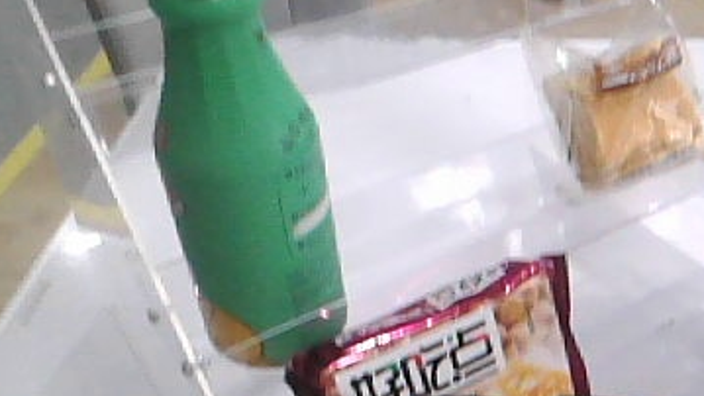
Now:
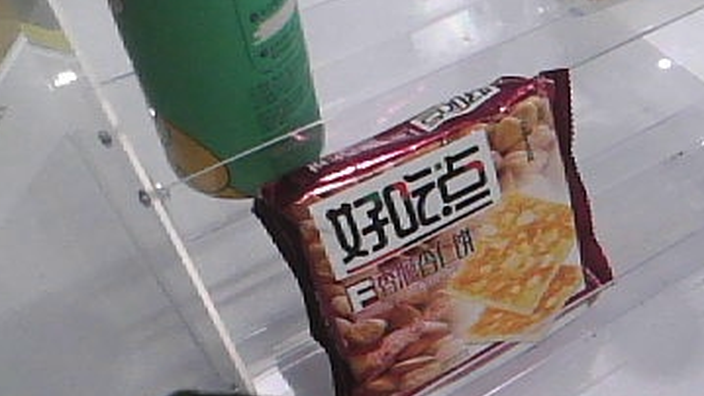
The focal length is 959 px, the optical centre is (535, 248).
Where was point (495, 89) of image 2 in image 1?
[501, 271]
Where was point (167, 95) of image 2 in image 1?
[215, 281]
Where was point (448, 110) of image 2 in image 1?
[459, 290]
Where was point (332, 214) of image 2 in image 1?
[355, 383]
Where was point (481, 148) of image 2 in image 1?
[488, 322]
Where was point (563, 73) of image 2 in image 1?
[561, 259]
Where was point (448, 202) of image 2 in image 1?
[458, 371]
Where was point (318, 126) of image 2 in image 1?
[343, 305]
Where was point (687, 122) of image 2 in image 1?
[676, 295]
